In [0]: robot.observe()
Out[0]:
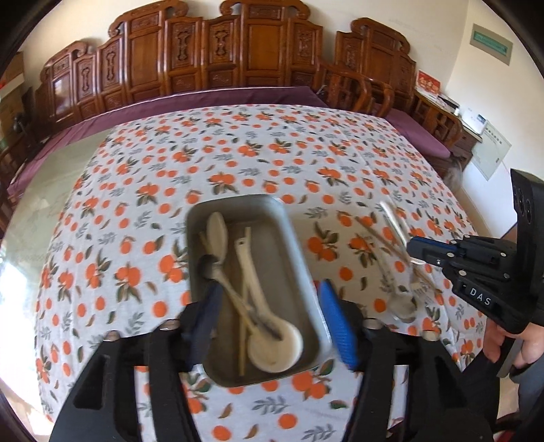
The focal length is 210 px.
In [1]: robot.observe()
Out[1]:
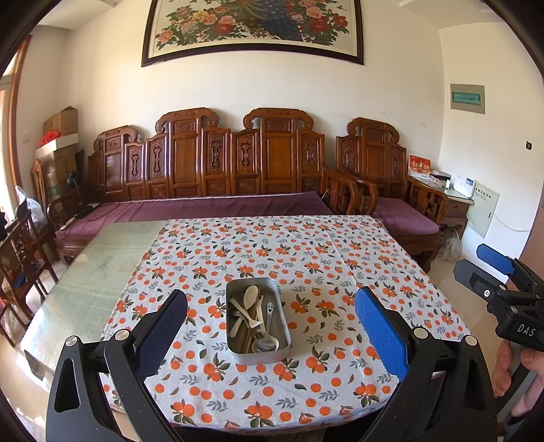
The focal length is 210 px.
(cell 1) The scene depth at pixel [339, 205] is one hundred twenty-one centimetres.
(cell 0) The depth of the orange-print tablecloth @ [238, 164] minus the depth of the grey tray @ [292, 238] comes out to fourteen centimetres.
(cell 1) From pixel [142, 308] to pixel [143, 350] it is fifty-one centimetres.
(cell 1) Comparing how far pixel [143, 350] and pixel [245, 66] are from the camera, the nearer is pixel [143, 350].
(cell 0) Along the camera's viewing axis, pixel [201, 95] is eighty-nine centimetres out.
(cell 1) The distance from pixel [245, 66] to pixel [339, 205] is one hundred twenty-four centimetres.
